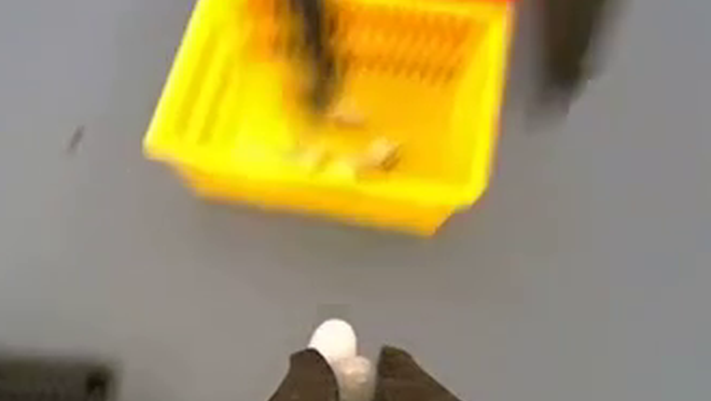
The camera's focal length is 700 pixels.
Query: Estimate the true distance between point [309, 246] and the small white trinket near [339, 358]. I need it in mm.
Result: 257
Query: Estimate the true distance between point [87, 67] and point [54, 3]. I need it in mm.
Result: 60
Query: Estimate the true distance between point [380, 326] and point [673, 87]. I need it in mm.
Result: 214
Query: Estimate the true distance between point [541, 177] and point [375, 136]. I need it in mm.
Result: 89
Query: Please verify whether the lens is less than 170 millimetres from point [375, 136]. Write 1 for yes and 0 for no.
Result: 0
